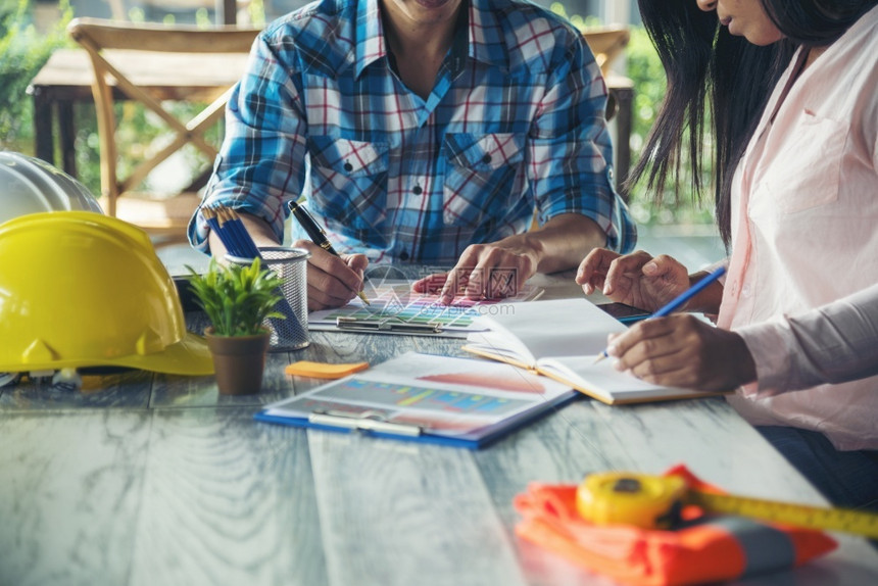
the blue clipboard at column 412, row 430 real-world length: 0.27 m
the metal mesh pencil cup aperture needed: 0.08 m
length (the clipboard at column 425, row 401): 0.28 m
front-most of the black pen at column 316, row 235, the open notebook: the open notebook
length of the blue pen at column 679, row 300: 0.15 m
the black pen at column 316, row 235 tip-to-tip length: 0.15 m
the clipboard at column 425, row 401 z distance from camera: 1.40 m
